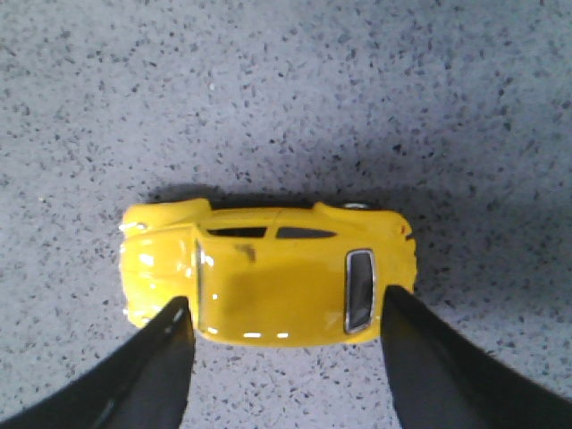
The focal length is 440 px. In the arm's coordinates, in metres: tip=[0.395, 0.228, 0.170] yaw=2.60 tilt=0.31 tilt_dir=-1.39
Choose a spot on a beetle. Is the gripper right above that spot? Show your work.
Beetle: pixel (269, 273)
Going straight down, the gripper lands at: (305, 302)
Gap right in the image ≈ -0.010 m
Gap up in the image ≈ 0.009 m
Image right, in the arm's axes = (cos(yaw), sin(yaw)) = (cos(2.60), sin(2.60)) = (-0.857, 0.516)
Image up, in the arm's axes = (-sin(yaw), cos(yaw)) = (-0.516, -0.857)
Move = gap right × image right + gap up × image up = -0.010 × (-0.857, 0.516) + 0.009 × (-0.516, -0.857) = (0.004, -0.013) m
Goal = tip + move = (0.395, 0.228) + (0.004, -0.013) = (0.399, 0.215) m
Distance to move = √(0.004² + (-0.013)²) = 0.014 m
Lined up (within 0.02 m)? 0.014 < 0.02, so yes
